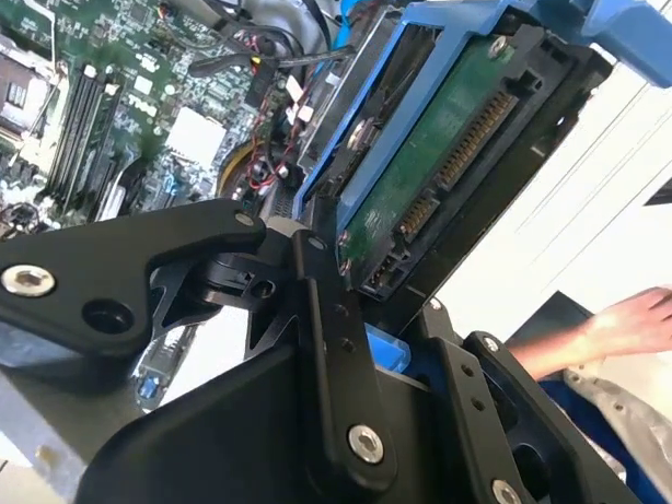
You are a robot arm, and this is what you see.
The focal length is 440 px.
Depth check: which is nearer the camera, the surface at <664, 362> or the surface at <101, 388>?
A) the surface at <101, 388> B) the surface at <664, 362>
Answer: A
Estimate the distance between the camera and the surface at <168, 90>.
A) 39.9 centimeters B) 77.2 centimeters
Answer: A
Need depth of the surface at <386, 352> from the camera.
A) 5.8 centimeters B) 11.3 centimeters
Answer: B
What's the z-distance of the surface at <325, 239> from the camera?
A) 12.2 centimeters B) 8.1 centimeters
Answer: A
How far away does the surface at <60, 485> sit from the point where this was shot?
A) 6.1 centimeters B) 10.2 centimeters
Answer: A
does the surface at <108, 472> exceed 4 centimeters in distance from the camera
A) Yes B) No
Answer: A
What's the as-the-crow-flies distance from the surface at <168, 90> to the surface at <108, 472>?
A) 40.9 centimeters B) 20.1 centimeters
Answer: A
distance from the surface at <386, 352> to the surface at <325, 239>?
A) 0.9 centimeters B) 0.5 centimeters C) 3.5 centimeters D) 1.8 centimeters
Answer: C
